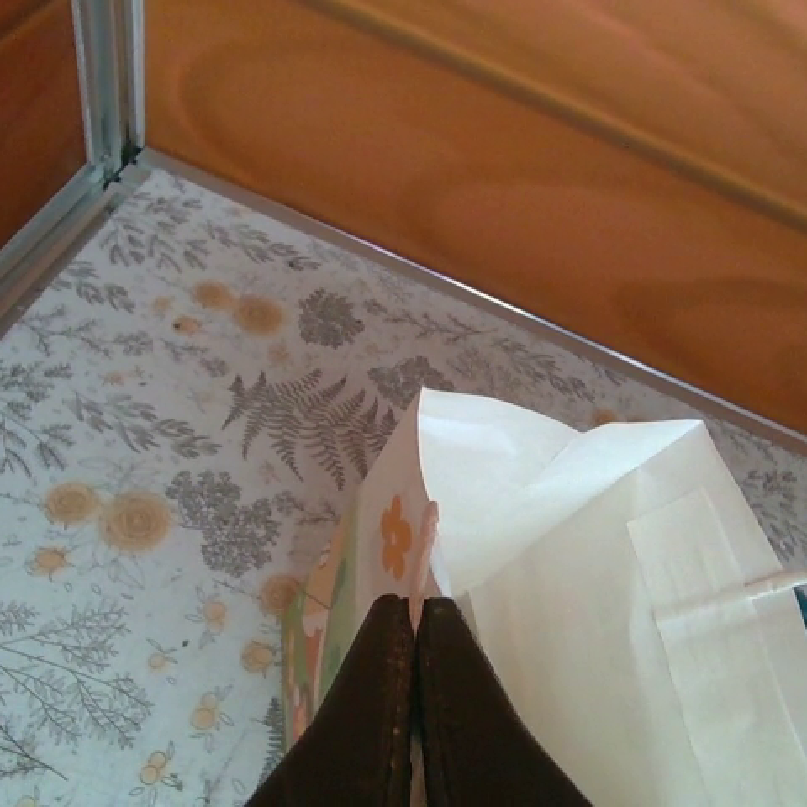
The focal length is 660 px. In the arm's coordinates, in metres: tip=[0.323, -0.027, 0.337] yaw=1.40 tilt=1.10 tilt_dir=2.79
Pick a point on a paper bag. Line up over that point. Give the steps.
Paper bag: at (596, 553)
Where the gripper would land: (215, 793)
Error right in the image ~ 0.122 m
Error up in the image ~ 0.075 m
Image right, in the arm's axes = (cos(yaw), sin(yaw)) = (cos(1.40), sin(1.40)) = (0.170, 0.985)
Image up, in the arm's axes = (-sin(yaw), cos(yaw)) = (-0.985, 0.170)
Move = error right * image right + error up * image up = 0.122 * (0.170, 0.985) + 0.075 * (-0.985, 0.170) = (-0.053, 0.133) m
Goal = tip + move = (0.323, -0.027) + (-0.053, 0.133) = (0.270, 0.106) m
Distance to move = sqrt((-0.053)**2 + 0.133**2) = 0.143 m
Lined up before moving (within 0.02 m)? 0.143 >= 0.02, so no
